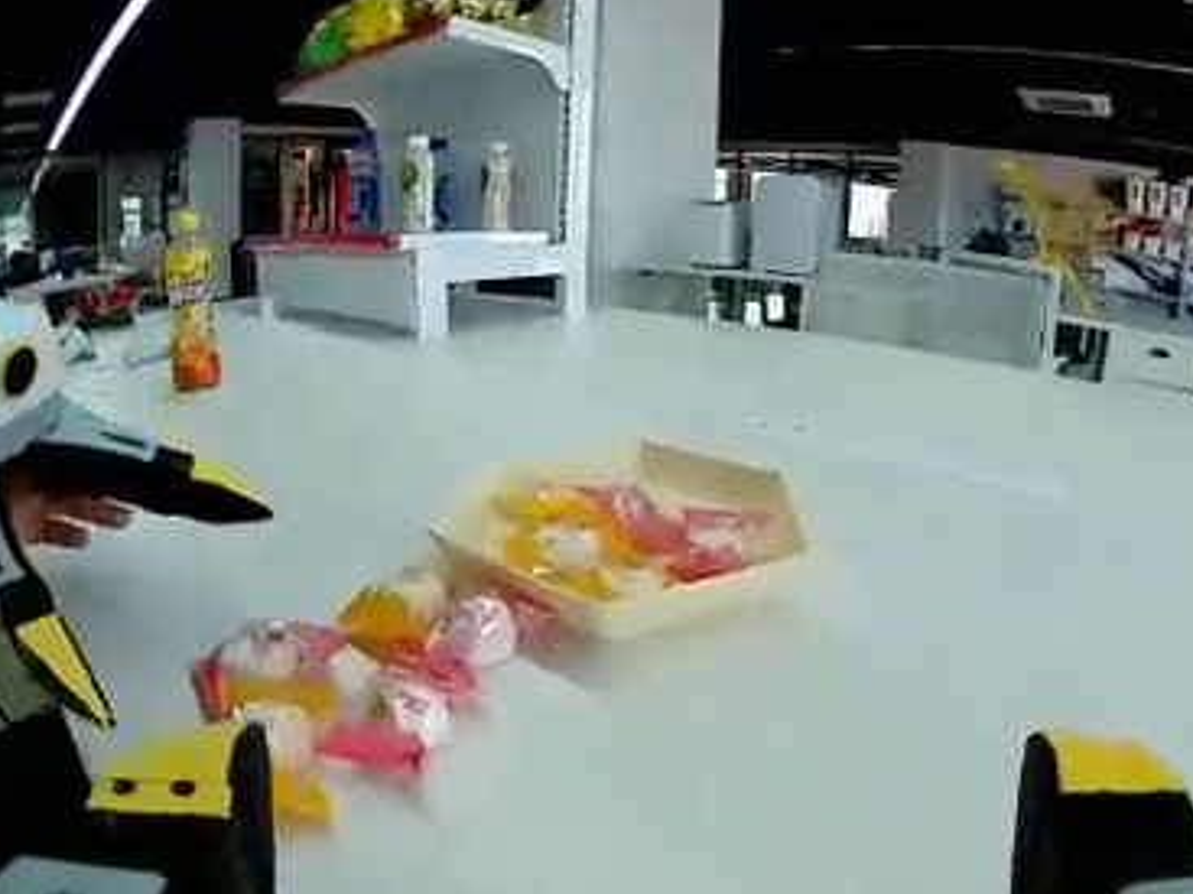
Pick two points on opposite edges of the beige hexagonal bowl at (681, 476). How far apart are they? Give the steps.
Actual span ≈ 19.7 cm
Edges: (449, 570), (796, 512)
Apparent span = √((796 - 449)² + (570 - 512)²) = 352 px
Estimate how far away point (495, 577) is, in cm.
31.9
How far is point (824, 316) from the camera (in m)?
1.278
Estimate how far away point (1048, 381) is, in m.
0.938
